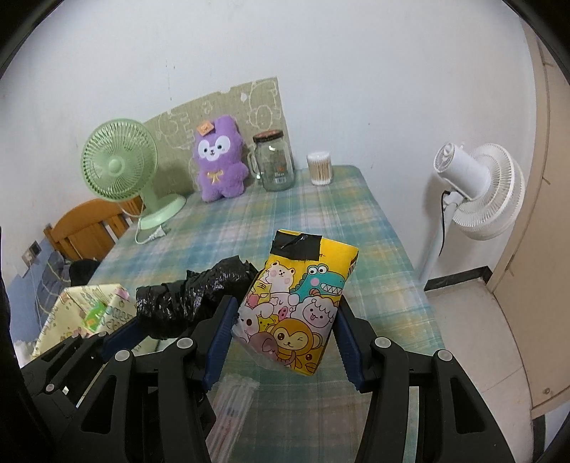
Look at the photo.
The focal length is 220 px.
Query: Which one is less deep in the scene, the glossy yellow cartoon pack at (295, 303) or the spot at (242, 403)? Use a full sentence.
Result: Of the glossy yellow cartoon pack at (295, 303) and the spot at (242, 403), nearest the camera position is the glossy yellow cartoon pack at (295, 303).
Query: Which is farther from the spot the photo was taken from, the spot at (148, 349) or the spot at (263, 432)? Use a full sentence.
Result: Of the spot at (148, 349) and the spot at (263, 432), the one with the larger depth is the spot at (148, 349).
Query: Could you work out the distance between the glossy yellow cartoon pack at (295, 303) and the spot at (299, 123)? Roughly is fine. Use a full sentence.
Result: The glossy yellow cartoon pack at (295, 303) and the spot at (299, 123) are 55 cm apart.
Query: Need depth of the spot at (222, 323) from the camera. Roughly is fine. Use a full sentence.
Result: Along the camera's viewing axis, the spot at (222, 323) is 9 cm out.
